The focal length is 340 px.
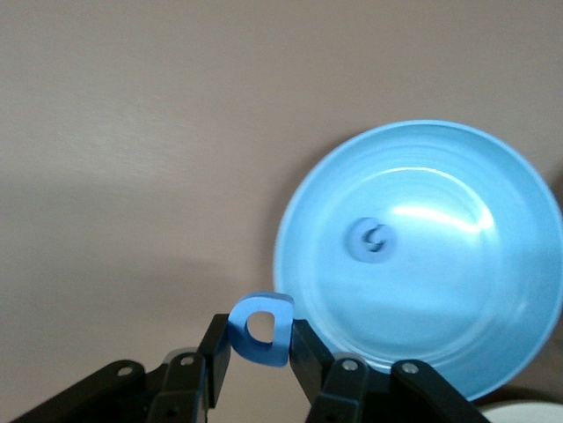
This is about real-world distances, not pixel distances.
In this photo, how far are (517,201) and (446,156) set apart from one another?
0.06m

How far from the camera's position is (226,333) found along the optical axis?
0.495 ft

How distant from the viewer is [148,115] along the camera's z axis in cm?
24.8

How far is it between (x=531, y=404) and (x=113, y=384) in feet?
0.91

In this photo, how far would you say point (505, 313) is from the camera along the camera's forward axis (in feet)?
0.81

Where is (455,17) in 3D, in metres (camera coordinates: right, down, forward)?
(0.124, -0.144, 0.246)

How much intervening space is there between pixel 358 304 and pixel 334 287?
2.2cm

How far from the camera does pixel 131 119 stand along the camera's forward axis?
248mm

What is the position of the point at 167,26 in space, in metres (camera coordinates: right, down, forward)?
(-0.085, -0.136, 0.245)

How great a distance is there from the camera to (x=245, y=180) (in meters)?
0.25

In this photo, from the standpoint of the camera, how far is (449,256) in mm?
251

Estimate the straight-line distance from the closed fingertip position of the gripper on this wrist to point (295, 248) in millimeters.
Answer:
85

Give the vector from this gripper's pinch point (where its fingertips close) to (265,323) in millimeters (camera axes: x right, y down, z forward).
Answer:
(-4, 20, 93)

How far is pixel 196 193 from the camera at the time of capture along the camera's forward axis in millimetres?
251

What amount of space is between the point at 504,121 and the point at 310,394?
251 millimetres

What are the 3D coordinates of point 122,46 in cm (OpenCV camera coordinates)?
(-11.7, -12.3, 24.6)

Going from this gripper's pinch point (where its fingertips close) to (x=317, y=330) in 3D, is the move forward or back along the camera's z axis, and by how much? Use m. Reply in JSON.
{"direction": "forward", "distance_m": 0.077}

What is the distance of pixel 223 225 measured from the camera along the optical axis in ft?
0.83

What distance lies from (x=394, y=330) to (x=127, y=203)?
0.22m

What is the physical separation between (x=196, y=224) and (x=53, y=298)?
0.12 meters

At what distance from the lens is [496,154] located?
0.23 meters

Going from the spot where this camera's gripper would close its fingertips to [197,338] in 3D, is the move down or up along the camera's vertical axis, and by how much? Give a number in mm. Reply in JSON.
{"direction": "down", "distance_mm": 31}
